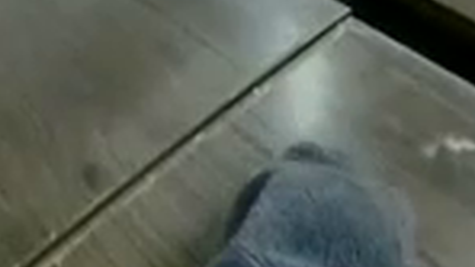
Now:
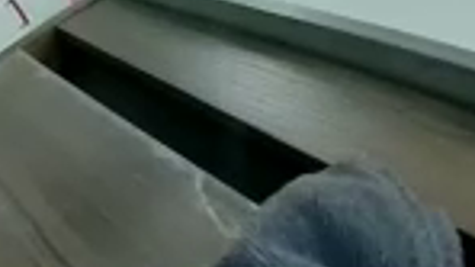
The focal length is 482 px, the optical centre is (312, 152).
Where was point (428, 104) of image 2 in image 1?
out of view
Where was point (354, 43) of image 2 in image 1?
out of view
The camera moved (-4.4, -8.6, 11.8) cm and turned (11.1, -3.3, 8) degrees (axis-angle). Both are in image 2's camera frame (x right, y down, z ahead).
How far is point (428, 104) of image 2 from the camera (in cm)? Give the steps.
In image 1: out of view, so can't triangulate
Depth ≈ 17.7 cm
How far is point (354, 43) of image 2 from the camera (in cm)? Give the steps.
In image 1: out of view, so can't triangulate
Depth ≈ 20.0 cm
